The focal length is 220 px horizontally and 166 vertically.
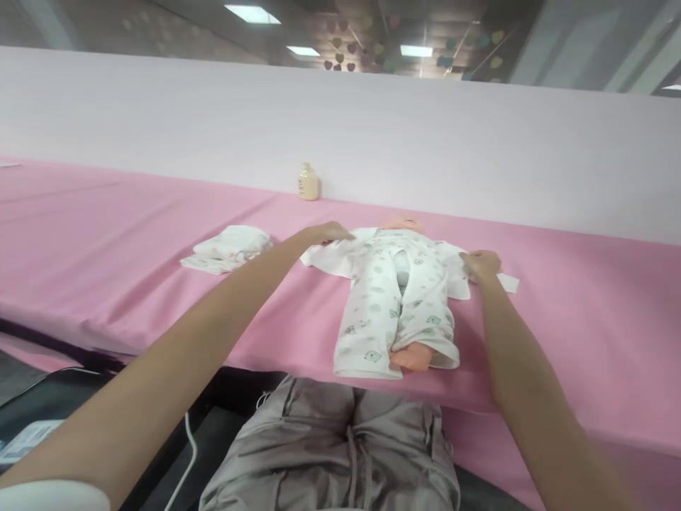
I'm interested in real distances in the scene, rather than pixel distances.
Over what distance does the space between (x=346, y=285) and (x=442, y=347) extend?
0.703 feet

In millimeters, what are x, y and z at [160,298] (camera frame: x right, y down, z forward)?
(-308, 97, 414)

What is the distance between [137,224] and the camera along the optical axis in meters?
0.637

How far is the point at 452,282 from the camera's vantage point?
0.469 metres

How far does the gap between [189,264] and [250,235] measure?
0.140m

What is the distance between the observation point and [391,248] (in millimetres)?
411

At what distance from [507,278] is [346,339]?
411 millimetres

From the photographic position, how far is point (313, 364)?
0.312m

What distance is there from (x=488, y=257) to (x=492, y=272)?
2.00 inches

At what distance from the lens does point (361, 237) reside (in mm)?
504

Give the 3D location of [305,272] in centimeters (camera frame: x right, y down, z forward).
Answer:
(-7.2, 4.8, 47.5)

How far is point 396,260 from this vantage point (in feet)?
1.324

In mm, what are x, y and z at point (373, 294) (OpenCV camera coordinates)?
(53, 81, 342)

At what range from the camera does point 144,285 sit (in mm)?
425

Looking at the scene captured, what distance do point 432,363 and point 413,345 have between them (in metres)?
0.039

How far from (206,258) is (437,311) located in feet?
1.513

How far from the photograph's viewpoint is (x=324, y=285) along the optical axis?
1.437 ft

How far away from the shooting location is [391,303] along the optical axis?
33.8 cm
